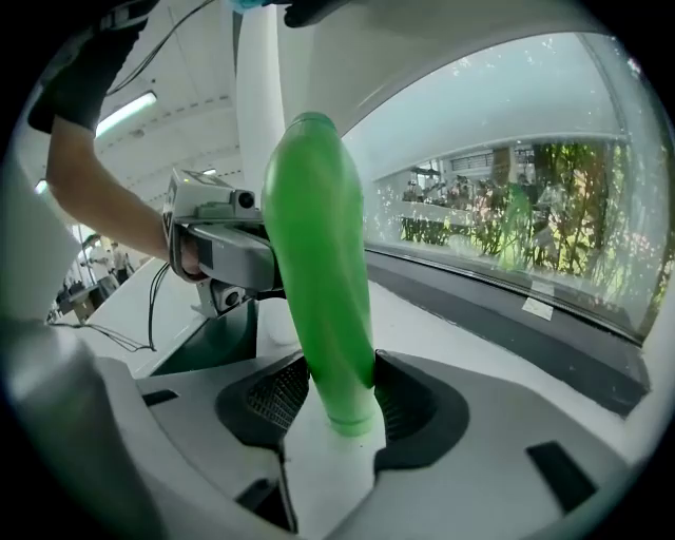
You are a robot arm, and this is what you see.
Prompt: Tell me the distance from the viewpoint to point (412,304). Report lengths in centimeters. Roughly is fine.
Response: Approx. 30 centimeters.

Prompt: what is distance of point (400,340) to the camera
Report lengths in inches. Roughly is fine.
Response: Approx. 9 inches.

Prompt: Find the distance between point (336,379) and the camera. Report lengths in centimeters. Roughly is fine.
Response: Approx. 9 centimeters.

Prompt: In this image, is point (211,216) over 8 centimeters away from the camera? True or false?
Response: True.

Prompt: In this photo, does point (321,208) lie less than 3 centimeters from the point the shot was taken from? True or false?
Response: False.

